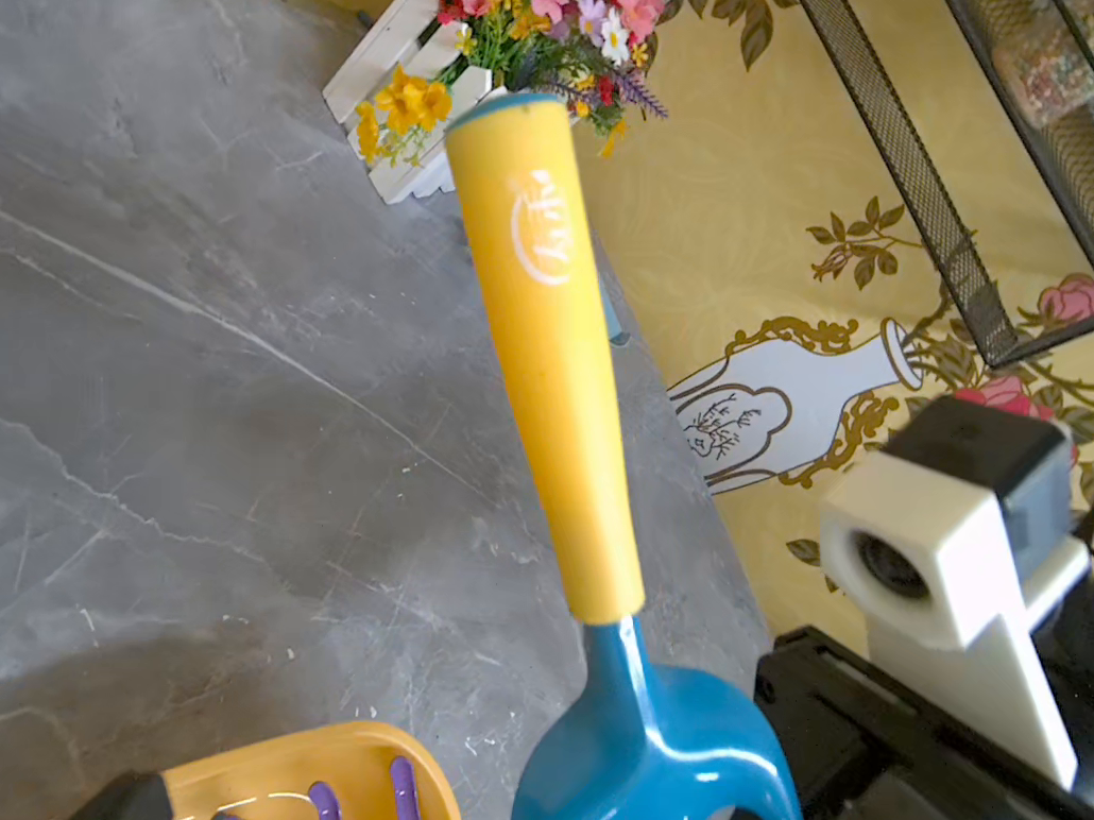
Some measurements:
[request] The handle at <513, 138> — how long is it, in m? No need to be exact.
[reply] Roughly 0.10 m at its longest.
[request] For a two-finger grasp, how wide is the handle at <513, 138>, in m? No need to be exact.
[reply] My estimate is 0.02 m.
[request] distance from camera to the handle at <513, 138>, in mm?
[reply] It's about 127 mm away.
